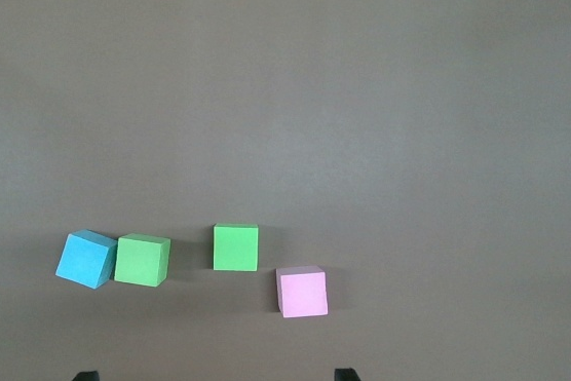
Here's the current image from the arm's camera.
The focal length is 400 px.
**Asked to hand over the right-hand one of the two as seen in the picture, which would you give, the blue block at x=90, y=252 or the pink block at x=300, y=284?**
the pink block

**If the blue block at x=90, y=252 and the pink block at x=300, y=284 were packed into a tray keeping their left-to-right order from the photo, which end would the pink block at x=300, y=284 go in, right or left?**
right

